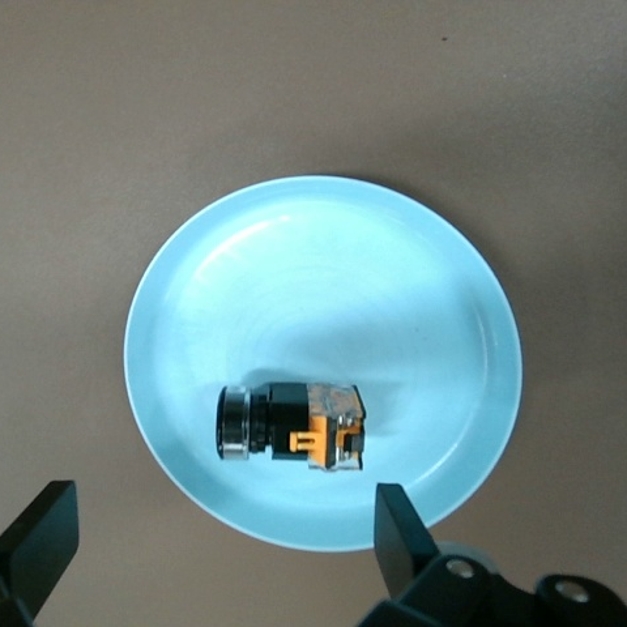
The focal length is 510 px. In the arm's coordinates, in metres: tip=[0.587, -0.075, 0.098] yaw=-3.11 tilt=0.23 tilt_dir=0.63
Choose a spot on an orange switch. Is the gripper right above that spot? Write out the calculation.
Orange switch: pixel (293, 423)
Where the gripper would land: (262, 425)
Error right in the image ≈ 0.013 m
Error up in the image ≈ 0.002 m
Image right, in the arm's axes = (cos(yaw), sin(yaw)) = (cos(-3.11), sin(-3.11)) = (-1.000, -0.032)
Image up, in the arm's axes = (-sin(yaw), cos(yaw)) = (0.032, -1.000)
Move = error right × image right + error up × image up = 0.013 × (-1.000, -0.032) + 0.002 × (0.032, -1.000) = (-0.013, -0.002) m
Goal = tip + move = (0.587, -0.075) + (-0.013, -0.002) = (0.574, -0.077) m
Distance to move = √((-0.013)² + (-0.002)²) = 0.013 m
Lined up (within 0.02 m)? 0.013 < 0.02, so yes
